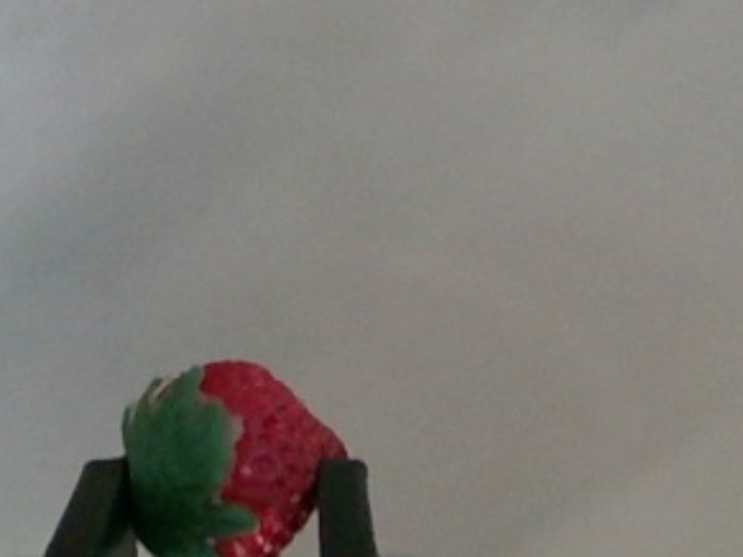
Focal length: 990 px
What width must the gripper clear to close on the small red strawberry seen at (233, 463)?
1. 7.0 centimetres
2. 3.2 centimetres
2
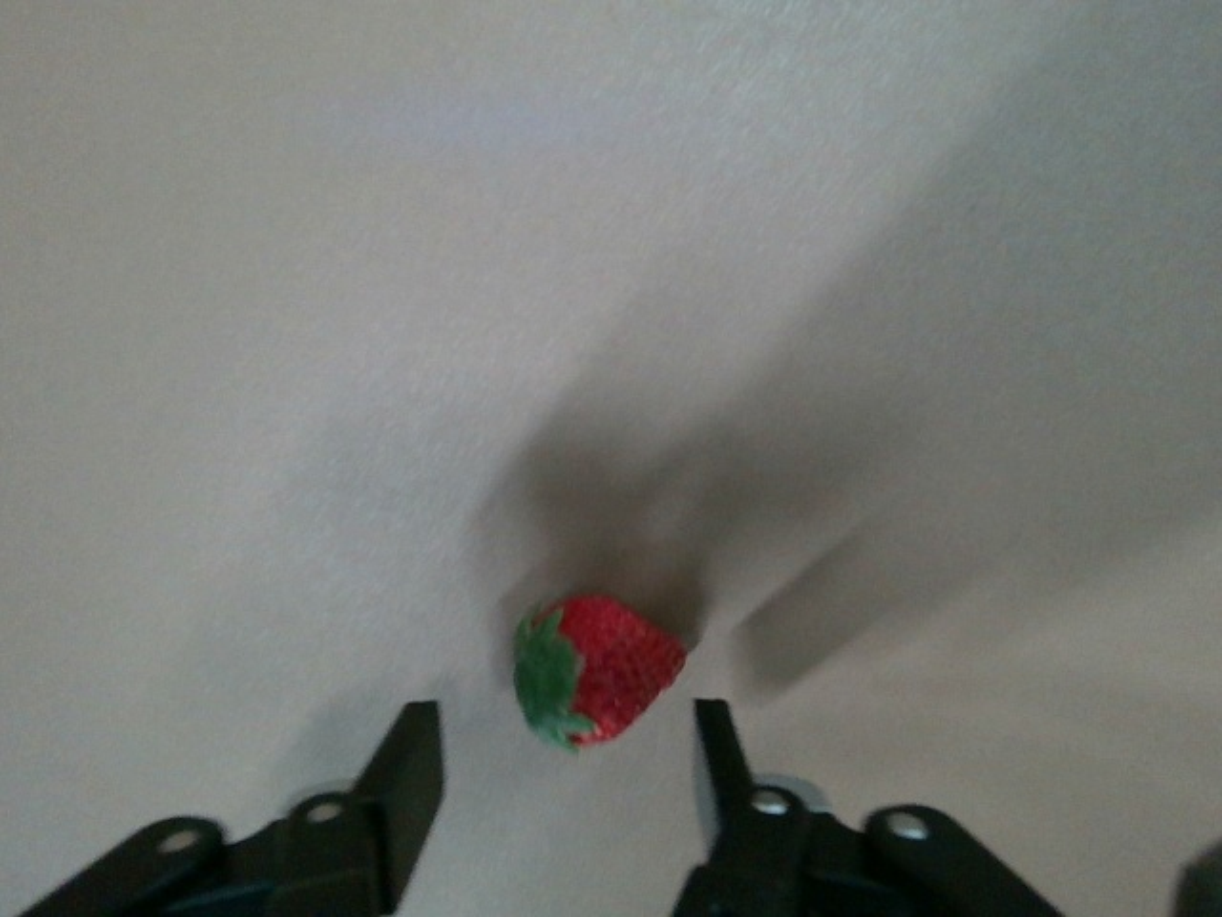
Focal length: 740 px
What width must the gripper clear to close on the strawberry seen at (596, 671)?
3.2 centimetres
